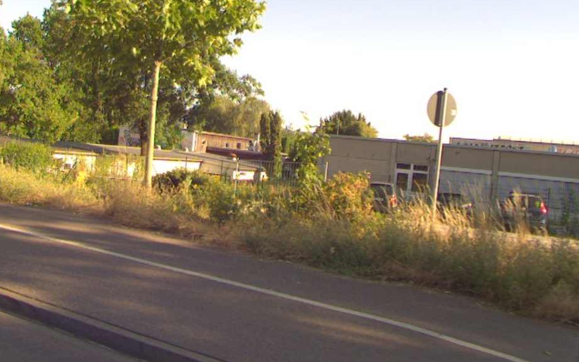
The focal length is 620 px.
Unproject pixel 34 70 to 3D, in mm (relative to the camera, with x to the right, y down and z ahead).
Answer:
(-26441, -11047, 60958)

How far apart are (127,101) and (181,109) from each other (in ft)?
12.5

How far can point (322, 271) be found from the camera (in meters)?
7.83

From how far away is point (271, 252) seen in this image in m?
8.32

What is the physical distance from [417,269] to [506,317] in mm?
1277

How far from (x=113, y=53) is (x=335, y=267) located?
6038mm

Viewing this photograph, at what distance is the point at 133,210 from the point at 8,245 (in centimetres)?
262

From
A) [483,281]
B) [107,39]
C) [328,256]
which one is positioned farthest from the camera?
[107,39]

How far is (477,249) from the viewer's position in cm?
782

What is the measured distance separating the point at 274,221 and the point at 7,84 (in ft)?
193

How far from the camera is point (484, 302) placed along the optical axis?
7247mm

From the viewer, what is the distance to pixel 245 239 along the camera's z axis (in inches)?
344

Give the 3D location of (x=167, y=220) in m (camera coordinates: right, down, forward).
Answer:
(-1.92, 0.59, 9.47)

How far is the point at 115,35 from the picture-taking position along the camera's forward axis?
32.8 ft

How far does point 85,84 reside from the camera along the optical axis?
4202 cm

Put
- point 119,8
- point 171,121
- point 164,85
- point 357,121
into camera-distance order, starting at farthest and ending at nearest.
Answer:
point 357,121 > point 171,121 > point 164,85 > point 119,8

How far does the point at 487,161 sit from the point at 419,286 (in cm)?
3252

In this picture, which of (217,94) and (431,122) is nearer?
(431,122)

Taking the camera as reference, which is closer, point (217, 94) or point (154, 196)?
point (154, 196)

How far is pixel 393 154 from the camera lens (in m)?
40.3

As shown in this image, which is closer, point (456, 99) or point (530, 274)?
point (530, 274)

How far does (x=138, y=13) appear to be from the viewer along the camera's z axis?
33.4ft

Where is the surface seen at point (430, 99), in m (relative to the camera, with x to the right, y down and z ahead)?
(2.33, -1.33, 10.73)
